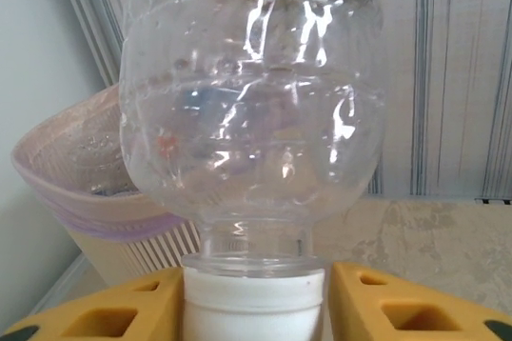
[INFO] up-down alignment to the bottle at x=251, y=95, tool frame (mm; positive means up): 46
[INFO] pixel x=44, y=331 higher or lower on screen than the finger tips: lower
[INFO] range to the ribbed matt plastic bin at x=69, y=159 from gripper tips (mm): 371
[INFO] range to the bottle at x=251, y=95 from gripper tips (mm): 47
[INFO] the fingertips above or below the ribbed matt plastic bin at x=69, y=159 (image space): below
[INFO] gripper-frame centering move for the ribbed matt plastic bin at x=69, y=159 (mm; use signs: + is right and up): -204, -120
